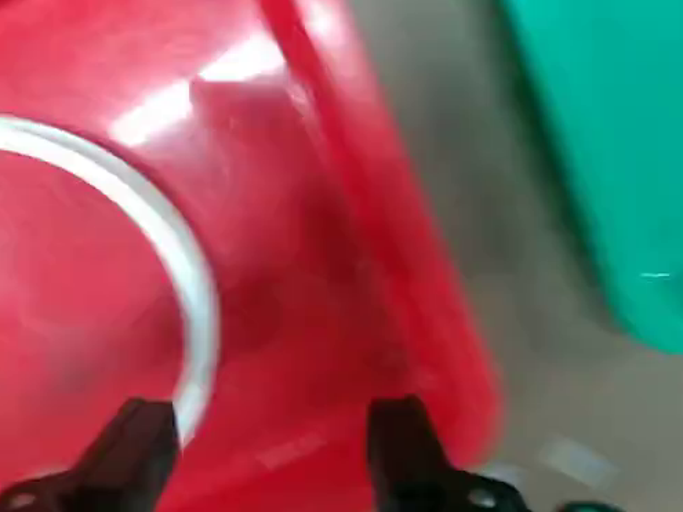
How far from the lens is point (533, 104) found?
0.217 metres

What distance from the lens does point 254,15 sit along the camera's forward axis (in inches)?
7.72

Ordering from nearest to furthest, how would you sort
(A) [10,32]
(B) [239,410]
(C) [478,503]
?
(C) [478,503] → (A) [10,32] → (B) [239,410]

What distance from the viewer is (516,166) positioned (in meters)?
0.223

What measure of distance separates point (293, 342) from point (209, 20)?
0.136m

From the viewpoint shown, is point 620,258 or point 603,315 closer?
point 620,258

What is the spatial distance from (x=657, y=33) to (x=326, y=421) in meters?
0.212

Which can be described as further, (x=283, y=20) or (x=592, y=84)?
(x=592, y=84)

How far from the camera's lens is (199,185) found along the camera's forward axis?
21.2 cm

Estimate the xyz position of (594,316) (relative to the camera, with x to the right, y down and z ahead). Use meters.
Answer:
(0.113, 0.027, 0.246)

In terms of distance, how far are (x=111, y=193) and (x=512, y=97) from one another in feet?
0.532

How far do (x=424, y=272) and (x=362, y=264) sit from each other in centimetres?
3.4

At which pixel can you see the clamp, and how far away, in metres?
(160, 232), 0.205 metres

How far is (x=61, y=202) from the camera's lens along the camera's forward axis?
0.208 metres

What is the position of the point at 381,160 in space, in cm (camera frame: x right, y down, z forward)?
(1.4, -3.4, 18.8)

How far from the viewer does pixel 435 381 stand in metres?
0.240

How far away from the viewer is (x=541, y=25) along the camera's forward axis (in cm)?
19.0

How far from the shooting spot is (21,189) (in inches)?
8.05
